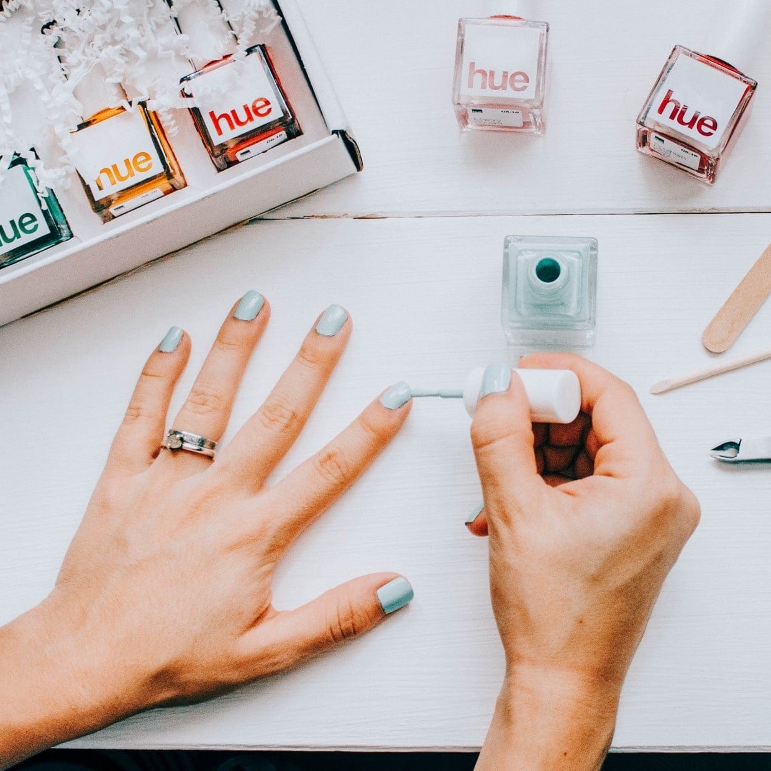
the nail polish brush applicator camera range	44.0 cm
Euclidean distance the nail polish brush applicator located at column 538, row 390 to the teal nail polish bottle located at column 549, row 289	4.7 cm
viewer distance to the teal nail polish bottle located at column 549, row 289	46.4 cm
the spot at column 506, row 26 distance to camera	47.0 cm
